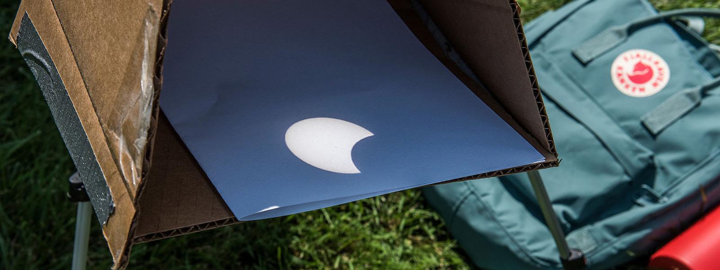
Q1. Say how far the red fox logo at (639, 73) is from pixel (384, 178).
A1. roughly 59.6 cm

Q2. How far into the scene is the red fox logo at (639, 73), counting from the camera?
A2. The camera is 109.0 cm from the red fox logo at (639, 73).

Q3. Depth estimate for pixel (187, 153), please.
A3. Its depth is about 64.3 cm.

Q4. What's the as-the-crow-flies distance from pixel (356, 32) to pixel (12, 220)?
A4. Roughly 66.4 cm.

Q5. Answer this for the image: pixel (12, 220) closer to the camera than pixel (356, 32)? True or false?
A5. False.

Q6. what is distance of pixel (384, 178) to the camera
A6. 62.5 cm.

